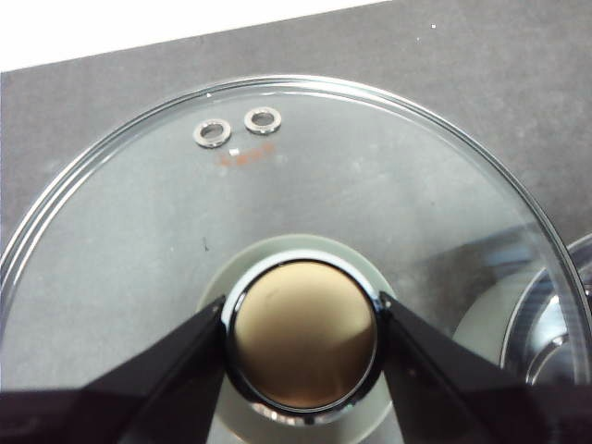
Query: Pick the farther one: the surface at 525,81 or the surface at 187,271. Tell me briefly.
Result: It would be the surface at 525,81.
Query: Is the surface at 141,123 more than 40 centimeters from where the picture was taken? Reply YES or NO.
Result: NO.
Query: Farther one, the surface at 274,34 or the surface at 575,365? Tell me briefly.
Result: The surface at 274,34 is the farther one.
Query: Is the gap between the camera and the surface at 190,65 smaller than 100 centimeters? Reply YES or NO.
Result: YES.
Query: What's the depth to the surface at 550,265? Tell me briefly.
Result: Roughly 17.8 centimeters.
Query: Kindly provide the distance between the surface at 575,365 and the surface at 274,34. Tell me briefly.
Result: That's roughly 50.7 centimeters.
